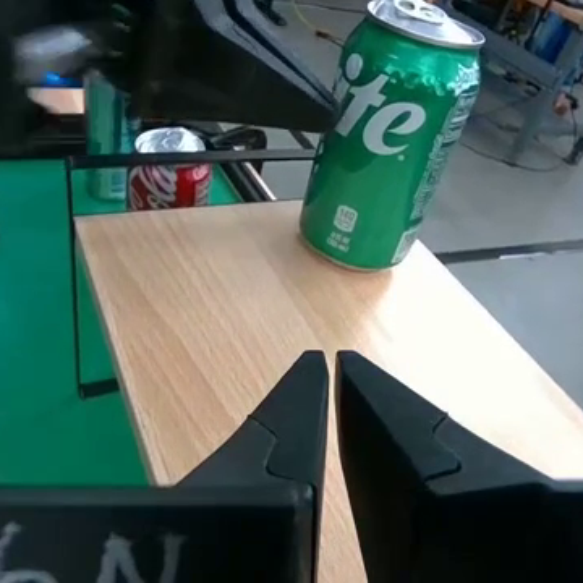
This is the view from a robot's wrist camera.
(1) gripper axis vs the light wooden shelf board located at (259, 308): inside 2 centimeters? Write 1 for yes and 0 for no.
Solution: 0
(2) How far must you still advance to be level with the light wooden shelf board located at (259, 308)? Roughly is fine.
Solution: approximately 0.14 meters
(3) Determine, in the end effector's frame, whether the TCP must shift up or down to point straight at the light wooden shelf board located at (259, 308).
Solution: down
